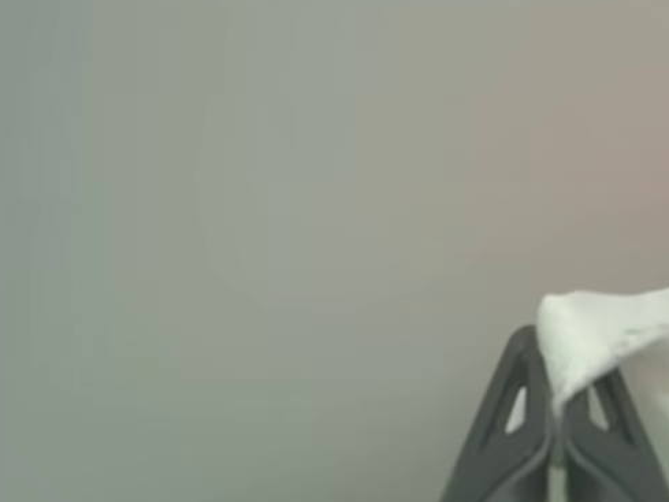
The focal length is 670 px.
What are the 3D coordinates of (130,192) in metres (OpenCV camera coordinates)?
(-0.103, -0.030, 0.397)

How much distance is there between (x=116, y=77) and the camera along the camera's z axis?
0.370 meters

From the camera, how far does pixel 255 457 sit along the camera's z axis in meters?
0.486

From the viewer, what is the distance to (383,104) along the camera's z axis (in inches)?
14.71

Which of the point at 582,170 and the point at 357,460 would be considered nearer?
the point at 582,170

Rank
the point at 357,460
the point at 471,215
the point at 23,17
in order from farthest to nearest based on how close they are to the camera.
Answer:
1. the point at 357,460
2. the point at 471,215
3. the point at 23,17

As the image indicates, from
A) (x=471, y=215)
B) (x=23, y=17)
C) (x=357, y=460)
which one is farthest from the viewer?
(x=357, y=460)

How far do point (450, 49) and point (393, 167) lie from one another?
0.072 metres

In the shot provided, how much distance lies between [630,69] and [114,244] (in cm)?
30.3

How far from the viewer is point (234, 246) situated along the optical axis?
0.412 m

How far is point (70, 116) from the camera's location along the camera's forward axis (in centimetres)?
37.9

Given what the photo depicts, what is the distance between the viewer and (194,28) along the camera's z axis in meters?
0.359

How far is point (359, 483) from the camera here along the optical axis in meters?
0.501

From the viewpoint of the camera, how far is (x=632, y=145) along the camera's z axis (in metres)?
0.382

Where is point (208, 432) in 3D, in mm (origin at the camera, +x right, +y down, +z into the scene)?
(-81, 121, 474)

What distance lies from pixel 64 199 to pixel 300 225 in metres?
0.118

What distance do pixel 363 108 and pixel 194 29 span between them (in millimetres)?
87

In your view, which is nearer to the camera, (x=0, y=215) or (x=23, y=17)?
(x=23, y=17)

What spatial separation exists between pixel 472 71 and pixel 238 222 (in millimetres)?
155

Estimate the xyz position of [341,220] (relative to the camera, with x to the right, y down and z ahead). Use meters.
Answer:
(0.005, -0.018, 0.405)

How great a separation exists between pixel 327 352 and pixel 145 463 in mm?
146

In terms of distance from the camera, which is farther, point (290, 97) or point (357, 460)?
point (357, 460)

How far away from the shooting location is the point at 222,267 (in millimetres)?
417
